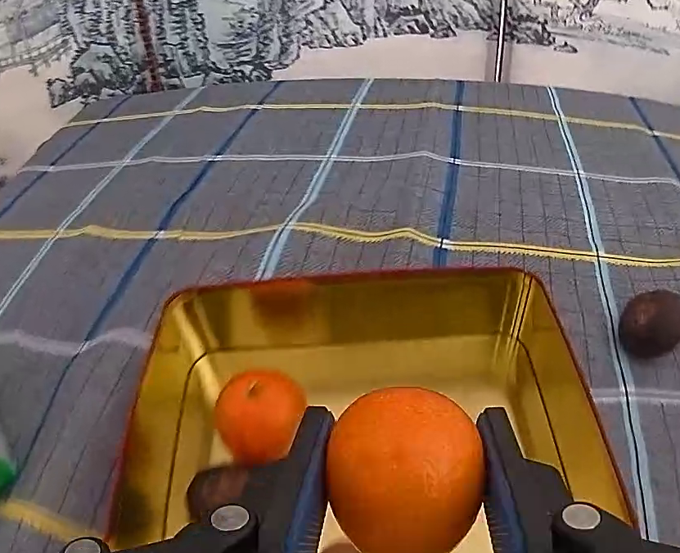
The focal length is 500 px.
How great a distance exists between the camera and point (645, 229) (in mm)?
314

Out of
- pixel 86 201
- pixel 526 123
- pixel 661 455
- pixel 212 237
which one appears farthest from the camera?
pixel 526 123

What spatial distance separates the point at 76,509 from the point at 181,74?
2.079 feet

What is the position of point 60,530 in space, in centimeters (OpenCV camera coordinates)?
(-12.5, 10.6, 17.4)

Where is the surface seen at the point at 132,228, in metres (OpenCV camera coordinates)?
(-0.160, -0.037, 0.362)

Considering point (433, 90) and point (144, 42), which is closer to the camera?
point (433, 90)

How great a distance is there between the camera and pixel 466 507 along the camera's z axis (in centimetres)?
8.9

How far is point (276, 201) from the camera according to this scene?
0.368 metres

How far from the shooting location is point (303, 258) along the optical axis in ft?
1.010

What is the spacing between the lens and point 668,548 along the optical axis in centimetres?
5.9

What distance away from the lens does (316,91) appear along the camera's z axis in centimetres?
52.7

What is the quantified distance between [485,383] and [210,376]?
13.9cm

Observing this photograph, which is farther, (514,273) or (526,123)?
(526,123)

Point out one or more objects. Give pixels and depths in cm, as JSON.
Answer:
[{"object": "gold tin tray", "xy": [345, 310], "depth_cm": 24.1}, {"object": "dark fruit", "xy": [654, 323], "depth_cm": 22.2}]

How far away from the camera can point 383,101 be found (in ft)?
1.626

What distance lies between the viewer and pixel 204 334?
244mm

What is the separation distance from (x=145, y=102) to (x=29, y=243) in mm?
269

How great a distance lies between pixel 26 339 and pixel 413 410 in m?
0.290
